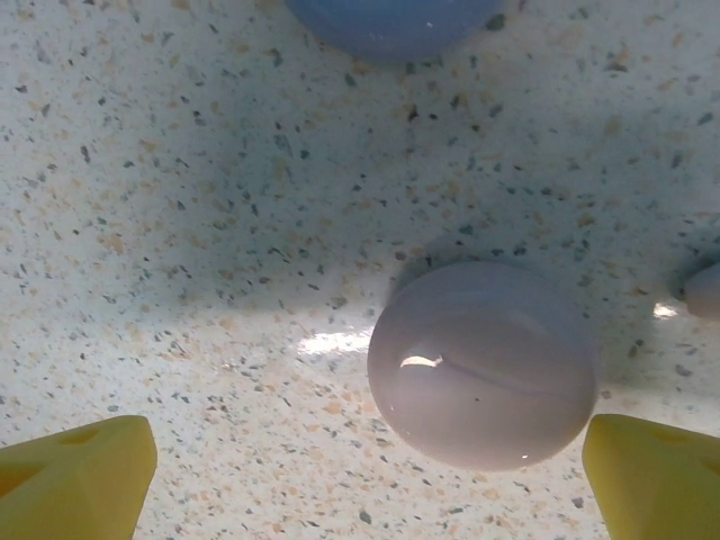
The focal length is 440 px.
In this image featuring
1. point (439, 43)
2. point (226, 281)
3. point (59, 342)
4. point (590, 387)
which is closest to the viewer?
point (439, 43)

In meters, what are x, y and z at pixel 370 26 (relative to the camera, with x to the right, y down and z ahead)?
(0.002, -0.042, 0.073)

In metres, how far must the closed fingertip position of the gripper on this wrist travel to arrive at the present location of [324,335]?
0.032

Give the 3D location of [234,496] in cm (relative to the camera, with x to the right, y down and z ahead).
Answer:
(-4.2, 7.4, 14.6)

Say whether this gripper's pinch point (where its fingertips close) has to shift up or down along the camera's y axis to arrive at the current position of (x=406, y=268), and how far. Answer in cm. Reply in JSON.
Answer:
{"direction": "up", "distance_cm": 3.6}

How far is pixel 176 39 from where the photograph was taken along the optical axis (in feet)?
0.326

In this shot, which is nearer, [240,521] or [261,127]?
[261,127]

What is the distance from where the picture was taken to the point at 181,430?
0.141 m

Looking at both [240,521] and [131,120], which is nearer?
[131,120]

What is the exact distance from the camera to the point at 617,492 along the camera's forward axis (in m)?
0.083

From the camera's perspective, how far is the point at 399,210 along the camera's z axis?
0.101 meters

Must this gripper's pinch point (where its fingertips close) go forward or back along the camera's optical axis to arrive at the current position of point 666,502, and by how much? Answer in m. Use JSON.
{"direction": "back", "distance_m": 0.023}

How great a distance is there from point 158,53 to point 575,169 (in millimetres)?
97

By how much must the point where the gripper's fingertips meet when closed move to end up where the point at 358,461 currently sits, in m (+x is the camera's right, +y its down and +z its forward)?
(-0.002, 0.020, 0.036)

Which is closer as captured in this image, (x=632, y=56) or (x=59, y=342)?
(x=632, y=56)

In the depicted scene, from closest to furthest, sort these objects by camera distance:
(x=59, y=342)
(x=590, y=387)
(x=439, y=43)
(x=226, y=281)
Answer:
(x=439, y=43), (x=590, y=387), (x=226, y=281), (x=59, y=342)

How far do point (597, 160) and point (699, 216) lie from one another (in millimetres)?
23

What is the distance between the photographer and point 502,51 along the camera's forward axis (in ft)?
0.283

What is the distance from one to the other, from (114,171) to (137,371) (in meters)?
0.062

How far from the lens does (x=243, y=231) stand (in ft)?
0.367

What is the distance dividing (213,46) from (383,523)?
13.9cm

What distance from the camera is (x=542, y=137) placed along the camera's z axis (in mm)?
90

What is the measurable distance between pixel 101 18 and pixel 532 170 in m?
0.104

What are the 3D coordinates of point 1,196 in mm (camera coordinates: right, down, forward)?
(-103, -22, 125)

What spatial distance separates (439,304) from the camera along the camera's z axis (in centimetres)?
9.9

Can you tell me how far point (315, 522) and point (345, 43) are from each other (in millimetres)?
138

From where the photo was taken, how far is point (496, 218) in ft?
0.319
